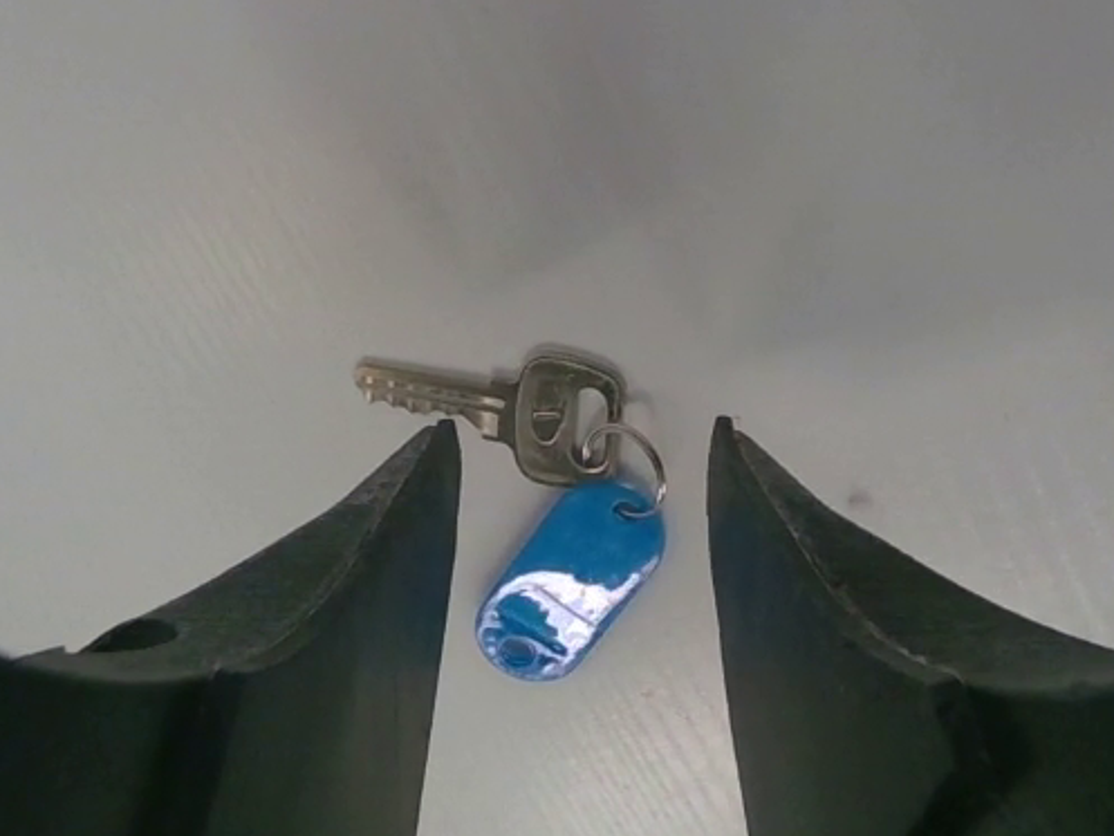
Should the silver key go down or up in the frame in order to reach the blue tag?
Down
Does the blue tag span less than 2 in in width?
Yes
